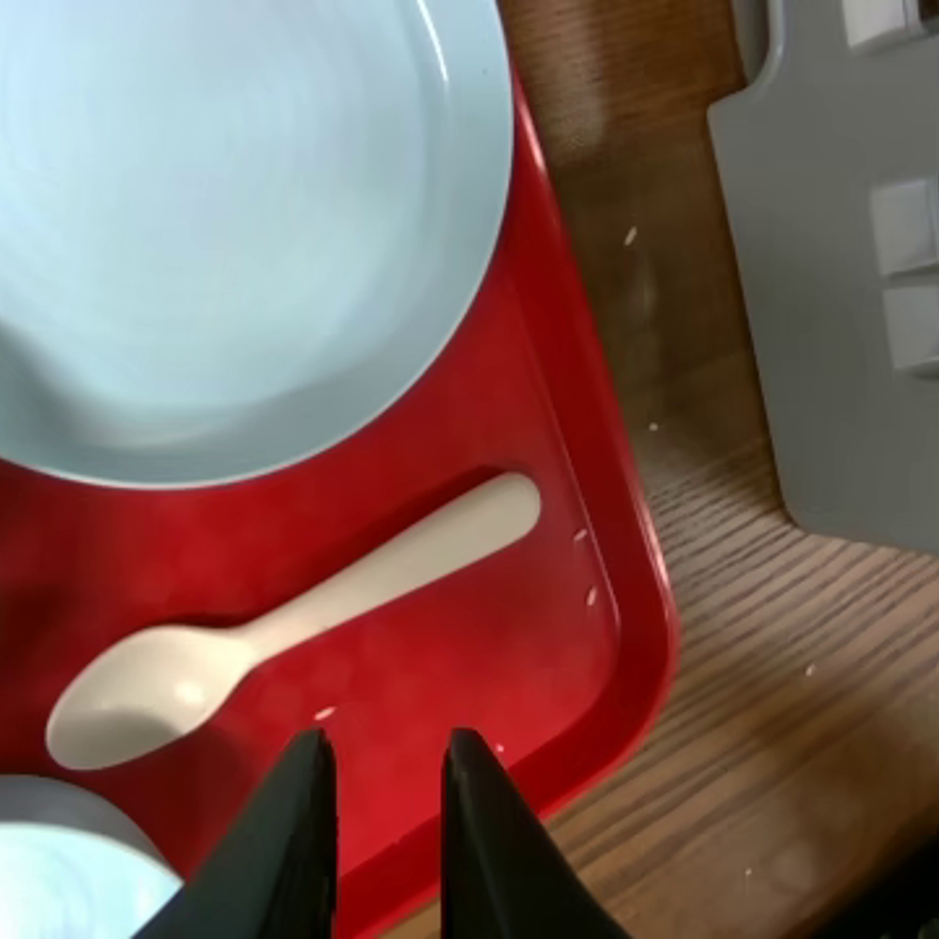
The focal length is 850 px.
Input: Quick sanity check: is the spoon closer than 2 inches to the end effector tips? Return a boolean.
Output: False
